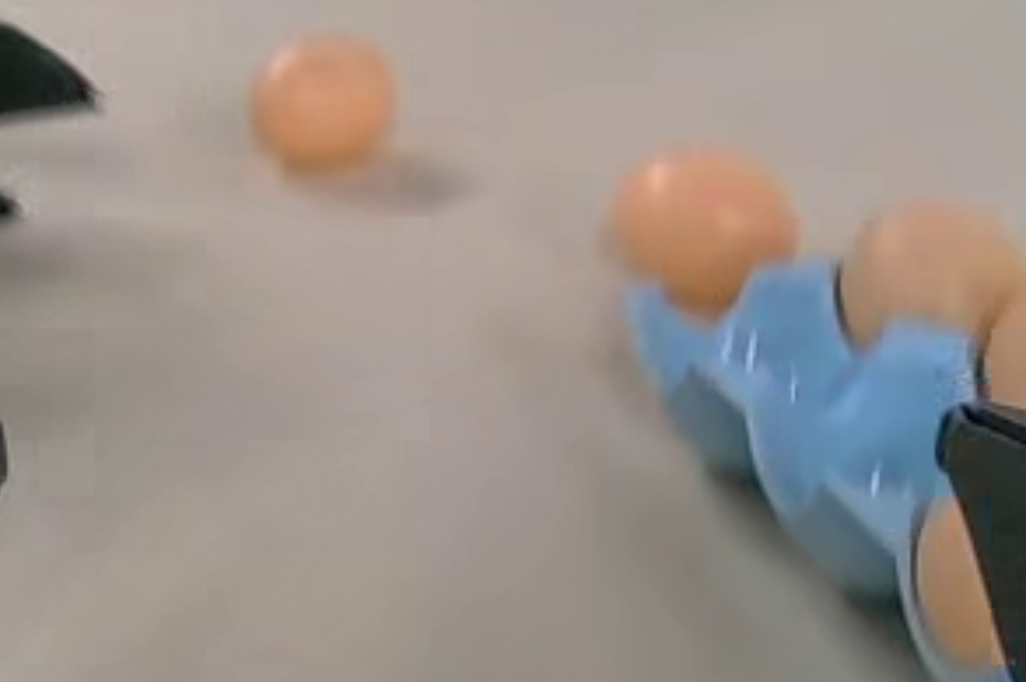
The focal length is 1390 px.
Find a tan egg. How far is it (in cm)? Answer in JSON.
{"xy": [933, 260], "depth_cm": 29.0}
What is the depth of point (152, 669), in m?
0.229
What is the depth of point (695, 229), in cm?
34.8
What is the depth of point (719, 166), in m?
0.357
